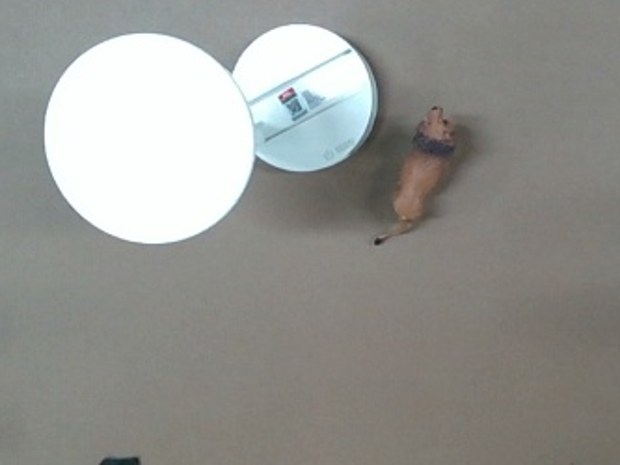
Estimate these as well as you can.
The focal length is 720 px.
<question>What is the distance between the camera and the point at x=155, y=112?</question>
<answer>Looks like 41.6 cm.</answer>
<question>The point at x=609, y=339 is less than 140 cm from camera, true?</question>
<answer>Yes</answer>
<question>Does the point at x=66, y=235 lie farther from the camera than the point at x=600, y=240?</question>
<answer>Yes</answer>
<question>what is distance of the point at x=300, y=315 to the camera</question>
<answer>65.2 cm.</answer>
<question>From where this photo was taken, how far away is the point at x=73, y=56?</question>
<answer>65.5 cm from the camera.</answer>
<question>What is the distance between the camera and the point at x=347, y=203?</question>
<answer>Its depth is about 62.7 cm.</answer>
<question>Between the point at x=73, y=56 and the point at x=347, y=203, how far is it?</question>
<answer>It's about 27.0 cm.</answer>
